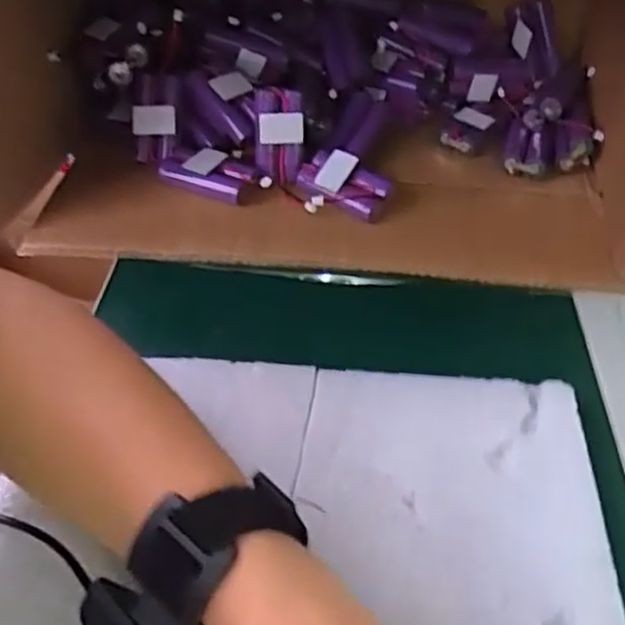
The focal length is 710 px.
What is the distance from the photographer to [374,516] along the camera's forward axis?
33.3cm

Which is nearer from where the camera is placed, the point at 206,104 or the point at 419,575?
the point at 419,575

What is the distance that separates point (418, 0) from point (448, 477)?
0.401m

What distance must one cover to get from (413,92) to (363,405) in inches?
11.11

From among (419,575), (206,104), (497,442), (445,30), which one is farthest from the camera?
(445,30)

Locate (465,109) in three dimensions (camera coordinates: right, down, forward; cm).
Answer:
(12.7, -16.9, 57.0)

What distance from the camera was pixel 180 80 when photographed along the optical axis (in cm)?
50.6

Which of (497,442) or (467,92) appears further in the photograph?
(467,92)

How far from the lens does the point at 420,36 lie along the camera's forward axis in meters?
0.557

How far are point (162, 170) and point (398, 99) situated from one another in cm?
19.0

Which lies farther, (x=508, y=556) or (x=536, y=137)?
(x=536, y=137)

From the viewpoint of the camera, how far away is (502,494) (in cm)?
34.4

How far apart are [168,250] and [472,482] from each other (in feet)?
0.796

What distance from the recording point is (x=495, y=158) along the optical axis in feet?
1.797

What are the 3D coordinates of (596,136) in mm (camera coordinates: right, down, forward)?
(219, -136, 523)

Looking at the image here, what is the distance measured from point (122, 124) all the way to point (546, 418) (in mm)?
377

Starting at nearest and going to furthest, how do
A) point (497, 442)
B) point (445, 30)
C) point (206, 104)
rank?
point (497, 442) → point (206, 104) → point (445, 30)

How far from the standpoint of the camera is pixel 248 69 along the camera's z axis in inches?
21.31

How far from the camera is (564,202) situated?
0.511 metres

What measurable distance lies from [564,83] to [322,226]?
26.3cm

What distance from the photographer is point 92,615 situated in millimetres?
277

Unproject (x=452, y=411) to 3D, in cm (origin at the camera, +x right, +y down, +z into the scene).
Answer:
(7.4, 5.1, 37.3)

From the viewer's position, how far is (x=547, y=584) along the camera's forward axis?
31.5 cm
